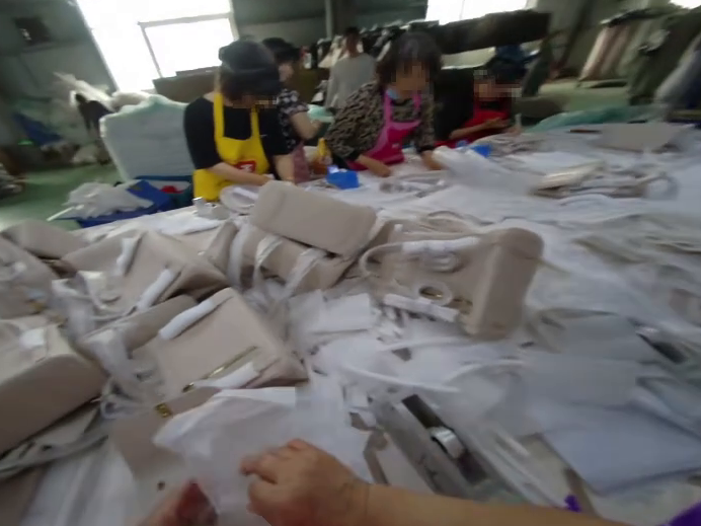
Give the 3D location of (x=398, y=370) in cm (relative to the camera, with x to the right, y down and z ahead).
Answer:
(7.7, 25.4, 59.5)

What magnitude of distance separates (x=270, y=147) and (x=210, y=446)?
4.790 feet

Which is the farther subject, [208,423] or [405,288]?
[405,288]

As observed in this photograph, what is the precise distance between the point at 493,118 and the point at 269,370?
249.0 centimetres

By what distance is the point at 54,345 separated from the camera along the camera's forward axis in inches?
17.73

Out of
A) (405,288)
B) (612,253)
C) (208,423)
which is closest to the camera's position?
(208,423)

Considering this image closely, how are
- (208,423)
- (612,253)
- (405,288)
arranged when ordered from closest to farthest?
(208,423), (405,288), (612,253)

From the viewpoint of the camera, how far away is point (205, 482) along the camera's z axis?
0.31m

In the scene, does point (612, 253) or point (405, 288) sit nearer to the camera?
point (405, 288)

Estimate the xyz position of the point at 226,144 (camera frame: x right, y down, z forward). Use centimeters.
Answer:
(-52.0, -66.5, 124.3)

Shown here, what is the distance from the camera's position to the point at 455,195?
4.200 ft

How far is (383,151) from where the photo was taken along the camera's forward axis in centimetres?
175.0

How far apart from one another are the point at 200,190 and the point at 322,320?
118.3cm

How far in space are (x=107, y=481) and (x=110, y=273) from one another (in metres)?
0.56

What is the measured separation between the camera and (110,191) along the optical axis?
2096 mm

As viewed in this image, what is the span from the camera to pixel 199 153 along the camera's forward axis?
4.059 feet

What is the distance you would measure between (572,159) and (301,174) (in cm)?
127.3

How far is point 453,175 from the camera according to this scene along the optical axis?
1.50m

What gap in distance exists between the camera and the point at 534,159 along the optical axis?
5.624ft

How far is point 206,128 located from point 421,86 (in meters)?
0.91

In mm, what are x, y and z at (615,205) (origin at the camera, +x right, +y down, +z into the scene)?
(838, -253, 1289)

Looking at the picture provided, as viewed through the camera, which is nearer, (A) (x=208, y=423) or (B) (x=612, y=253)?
(A) (x=208, y=423)

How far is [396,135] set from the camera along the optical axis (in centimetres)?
164.1
